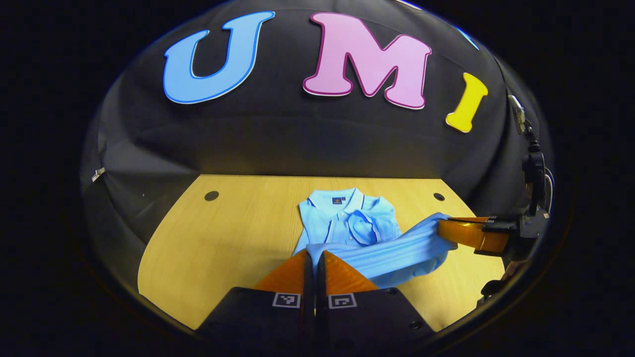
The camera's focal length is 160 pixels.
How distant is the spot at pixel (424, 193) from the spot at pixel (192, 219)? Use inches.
30.9

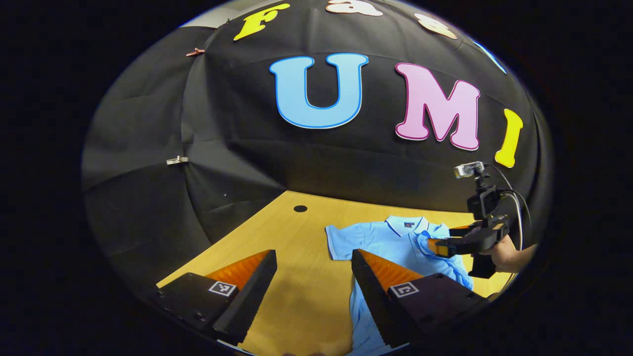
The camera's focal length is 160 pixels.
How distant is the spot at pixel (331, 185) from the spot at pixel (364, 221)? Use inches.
8.4

